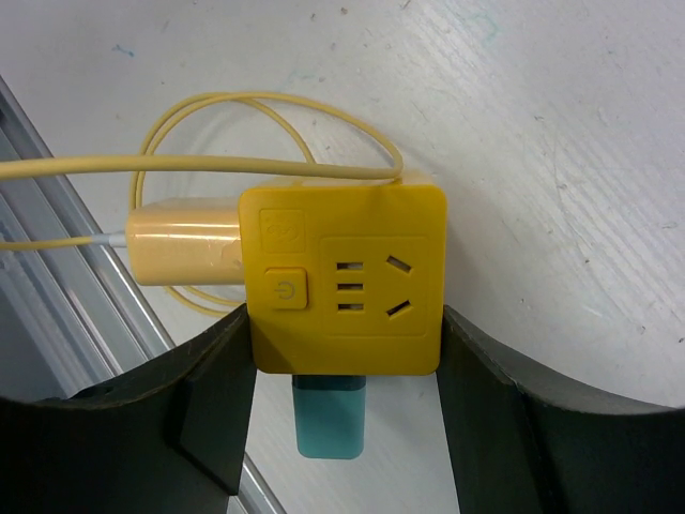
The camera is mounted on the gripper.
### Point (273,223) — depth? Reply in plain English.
I'd say 0.119 meters.

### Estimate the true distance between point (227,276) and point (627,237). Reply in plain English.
That's roughly 0.154 meters.

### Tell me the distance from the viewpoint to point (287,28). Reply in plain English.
Somewhere near 0.203 meters.

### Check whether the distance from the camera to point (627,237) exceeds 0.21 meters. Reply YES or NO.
NO

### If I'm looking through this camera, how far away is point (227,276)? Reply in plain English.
The depth is 0.136 meters.

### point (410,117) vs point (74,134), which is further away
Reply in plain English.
Point (74,134) is further.

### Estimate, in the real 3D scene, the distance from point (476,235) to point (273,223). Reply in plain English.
Close to 0.101 meters.

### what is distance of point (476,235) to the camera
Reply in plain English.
That's 0.184 meters.

